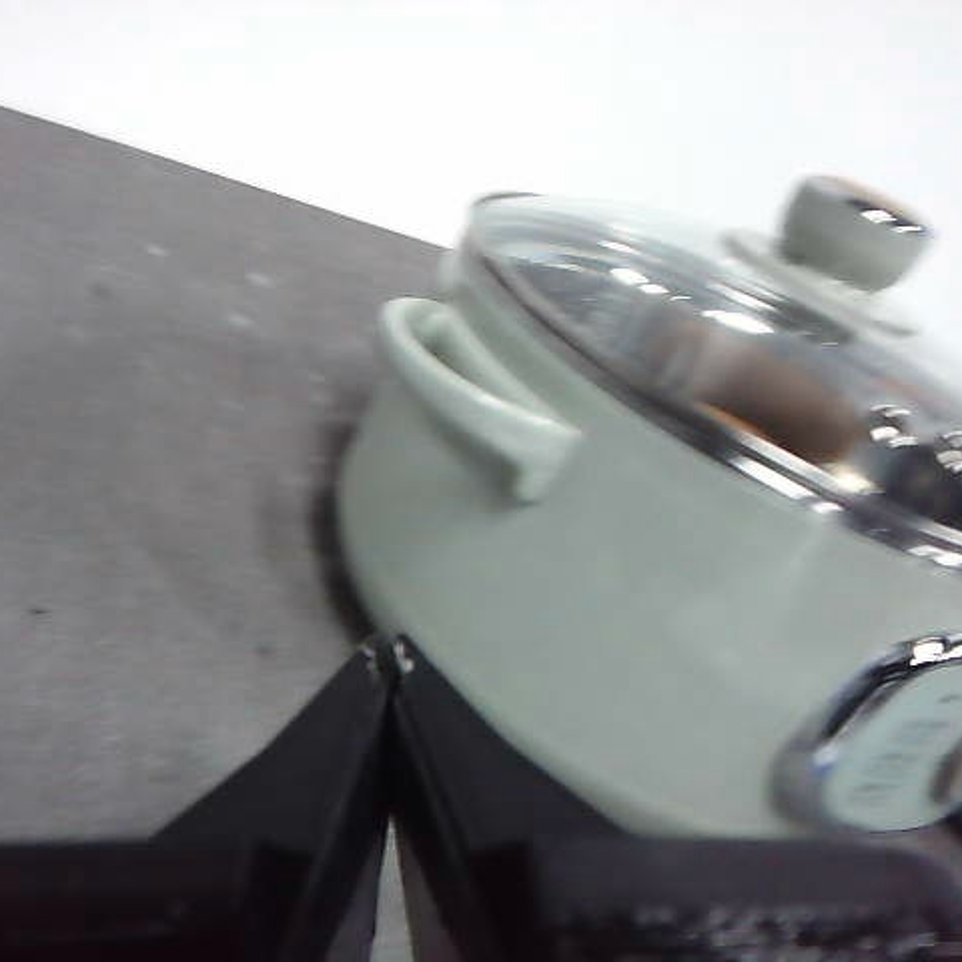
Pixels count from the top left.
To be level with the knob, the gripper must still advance 18 centimetres.
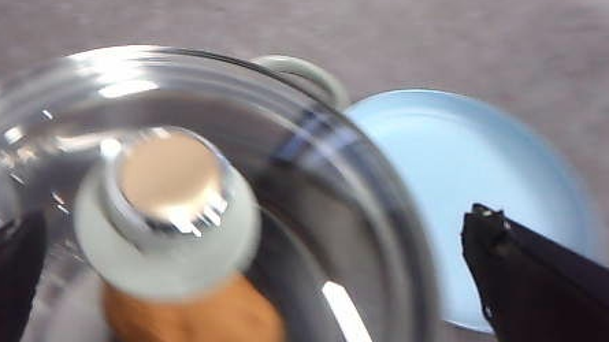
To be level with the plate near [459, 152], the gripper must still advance 35 centimetres.
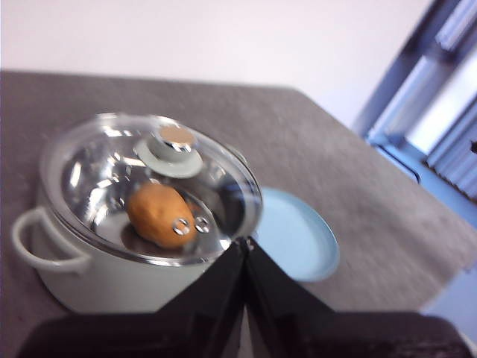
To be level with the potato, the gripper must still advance 24 centimetres.
